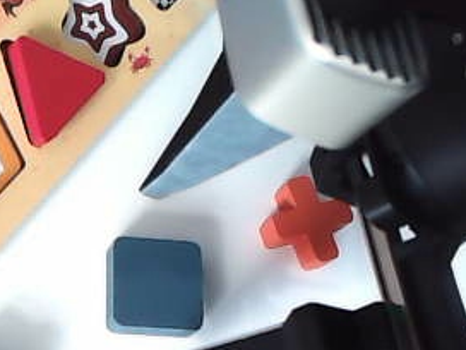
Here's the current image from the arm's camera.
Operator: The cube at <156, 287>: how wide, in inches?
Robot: approx. 1.4 inches
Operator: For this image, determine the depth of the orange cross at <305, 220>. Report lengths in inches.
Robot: approx. 11.3 inches
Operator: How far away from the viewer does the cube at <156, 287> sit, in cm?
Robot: approx. 26.6 centimetres
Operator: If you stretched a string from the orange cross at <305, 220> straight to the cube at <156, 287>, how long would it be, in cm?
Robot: approx. 6.5 centimetres
